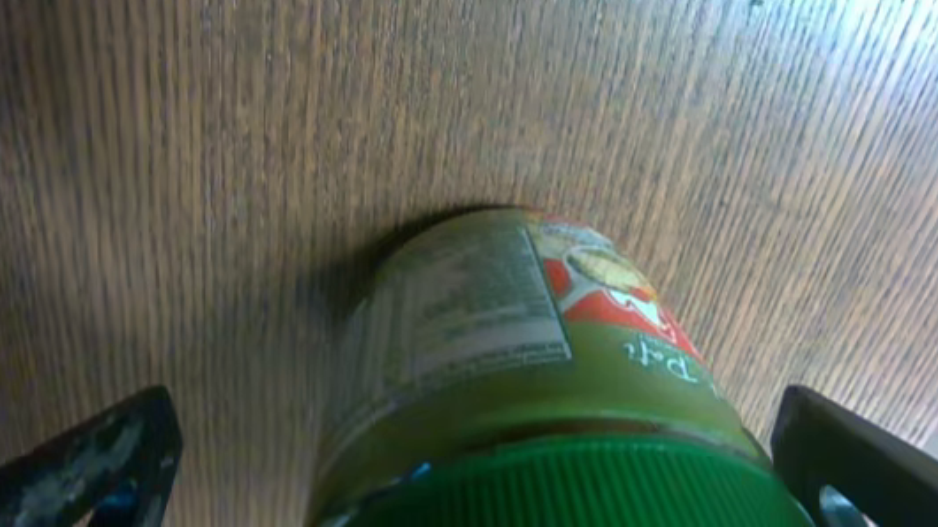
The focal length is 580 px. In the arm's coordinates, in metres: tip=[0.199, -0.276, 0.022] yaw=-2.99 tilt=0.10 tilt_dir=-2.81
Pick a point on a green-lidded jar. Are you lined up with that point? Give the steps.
Green-lidded jar: pixel (522, 386)
Spot straight below the gripper: (467, 308)
Error right in the image ≈ 0.003 m
Error up in the image ≈ 0.026 m, ignoring height (the point only appears below the landing spot because of the viewpoint)
Image right, in the arm's axes = (cos(yaw), sin(yaw)) = (cos(-2.99), sin(-2.99)) = (-0.989, -0.151)
Image up, in the arm's axes = (-sin(yaw), cos(yaw)) = (0.151, -0.989)
Move = error right × image right + error up × image up = 0.003 × (-0.989, -0.151) + 0.026 × (0.151, -0.989) = (0.001, -0.026) m
Target = tip + move = (0.199, -0.276) + (0.001, -0.026) = (0.200, -0.302) m
Length of the move = √(0.001² + (-0.026)²) = 0.026 m
Lined up (within 0.02 m)? 0.026 ≥ 0.02, so no
